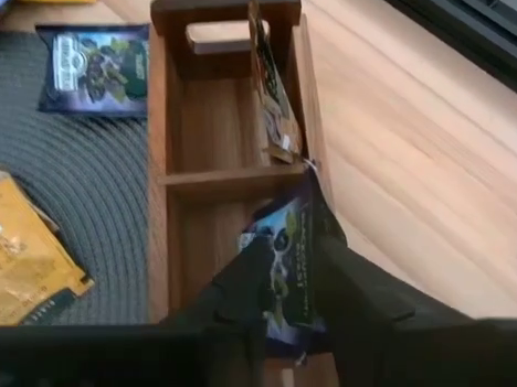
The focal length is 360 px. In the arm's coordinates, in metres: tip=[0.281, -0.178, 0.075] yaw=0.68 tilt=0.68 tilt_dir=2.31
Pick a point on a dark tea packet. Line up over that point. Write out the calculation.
Dark tea packet: at (285, 267)
Going straight down, the gripper lands at: (294, 257)
Offset right in the picture ≈ -0.003 m
Offset up in the picture ≈ -0.002 m
Picture right, in the arm's axes = (cos(yaw), sin(yaw)) = (cos(0.68), sin(0.68)) = (0.778, 0.629)
Picture up, in the arm's axes = (-sin(yaw), cos(yaw)) = (-0.629, 0.778)
Move = offset right × picture right + offset up × picture up = -0.003 × (0.778, 0.629) + (-0.002) × (-0.629, 0.778) = (-0.001, -0.003) m
New position = tip + move = (0.281, -0.178) + (-0.001, -0.003) = (0.280, -0.181) m
Distance to move = √((-0.001)² + (-0.003)²) = 0.003 m
Lined up before moving (within 0.02 m)? 0.003 < 0.02, so yes
